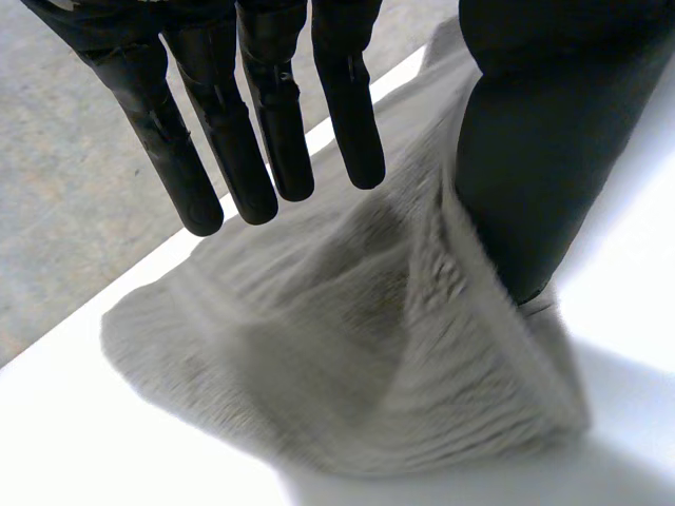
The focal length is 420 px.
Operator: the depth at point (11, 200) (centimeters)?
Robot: 52.2 centimeters
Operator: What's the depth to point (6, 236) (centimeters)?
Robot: 52.7 centimeters
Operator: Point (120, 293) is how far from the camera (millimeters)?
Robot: 542 millimeters
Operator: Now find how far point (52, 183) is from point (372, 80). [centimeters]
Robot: 51.8 centimeters
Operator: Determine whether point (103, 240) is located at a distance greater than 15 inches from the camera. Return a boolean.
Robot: True
